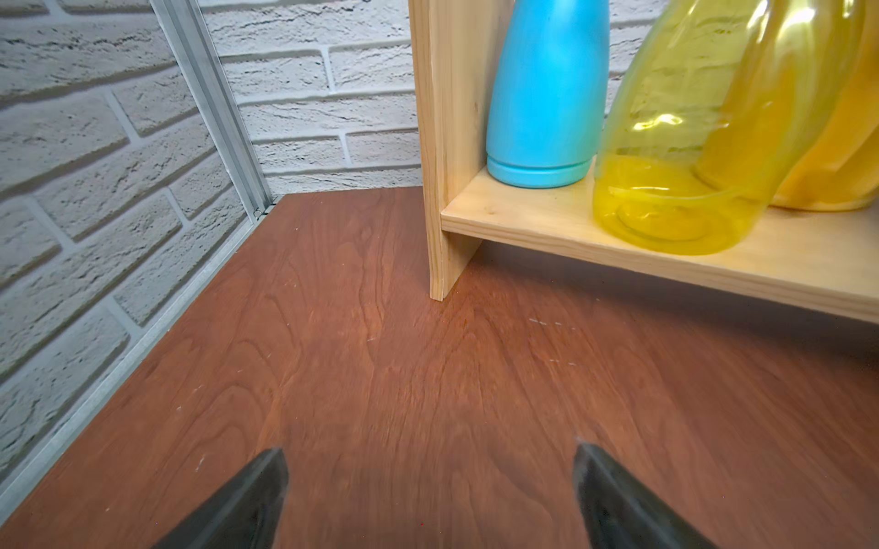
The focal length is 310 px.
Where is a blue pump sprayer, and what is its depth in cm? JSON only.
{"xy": [550, 81], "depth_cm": 19.6}
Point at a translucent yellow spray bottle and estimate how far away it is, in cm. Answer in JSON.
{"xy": [724, 104], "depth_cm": 12.9}
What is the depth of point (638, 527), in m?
0.07
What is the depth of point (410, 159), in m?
0.46
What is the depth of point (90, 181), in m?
0.28
